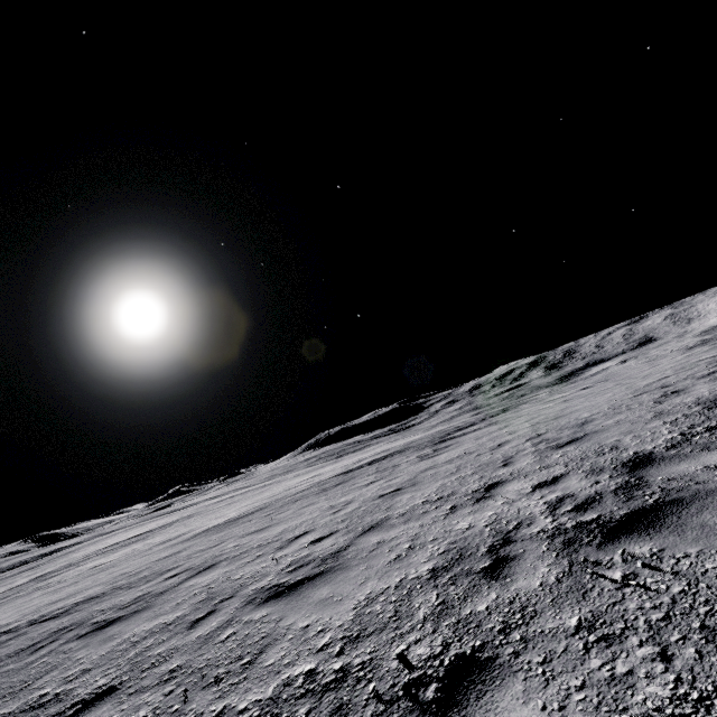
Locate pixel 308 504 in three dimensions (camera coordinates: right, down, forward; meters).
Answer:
(-1.61, 4.73, 11.61)

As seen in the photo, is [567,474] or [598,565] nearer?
[598,565]

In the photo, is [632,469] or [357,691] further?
[632,469]

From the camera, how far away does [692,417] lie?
5.89 metres

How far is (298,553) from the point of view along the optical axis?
632cm

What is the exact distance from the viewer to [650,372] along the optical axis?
14422 millimetres

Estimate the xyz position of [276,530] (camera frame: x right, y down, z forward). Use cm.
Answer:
(-210, 440, 916)

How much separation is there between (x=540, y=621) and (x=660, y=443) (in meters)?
4.13

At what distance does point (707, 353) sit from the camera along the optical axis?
1405 cm

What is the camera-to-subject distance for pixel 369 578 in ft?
14.0

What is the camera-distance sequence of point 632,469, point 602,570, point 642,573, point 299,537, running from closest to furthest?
1. point 642,573
2. point 602,570
3. point 632,469
4. point 299,537

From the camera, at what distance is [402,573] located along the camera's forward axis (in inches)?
161

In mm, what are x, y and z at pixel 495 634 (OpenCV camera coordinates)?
(1001, 2015, 2615)

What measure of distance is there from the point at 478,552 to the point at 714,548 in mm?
1944

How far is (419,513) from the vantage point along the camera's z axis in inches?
240

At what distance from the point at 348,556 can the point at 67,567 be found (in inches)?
1060

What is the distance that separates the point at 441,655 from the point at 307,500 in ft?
35.9

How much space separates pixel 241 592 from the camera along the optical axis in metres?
5.42

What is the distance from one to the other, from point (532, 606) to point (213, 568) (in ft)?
22.9

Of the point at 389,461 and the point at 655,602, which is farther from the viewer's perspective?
the point at 389,461

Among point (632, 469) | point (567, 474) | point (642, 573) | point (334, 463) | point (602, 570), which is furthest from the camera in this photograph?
point (334, 463)

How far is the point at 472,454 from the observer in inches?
389

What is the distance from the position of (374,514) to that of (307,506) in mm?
4786
